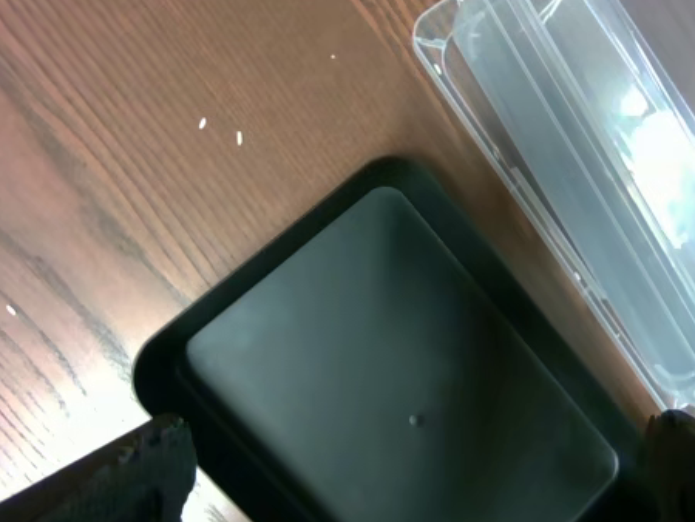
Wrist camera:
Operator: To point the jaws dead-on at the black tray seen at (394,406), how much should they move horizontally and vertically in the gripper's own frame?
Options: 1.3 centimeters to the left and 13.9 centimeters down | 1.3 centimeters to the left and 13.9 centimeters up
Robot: 1.3 centimeters to the left and 13.9 centimeters down
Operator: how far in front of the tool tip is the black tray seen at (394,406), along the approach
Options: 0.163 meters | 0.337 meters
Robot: 0.163 meters
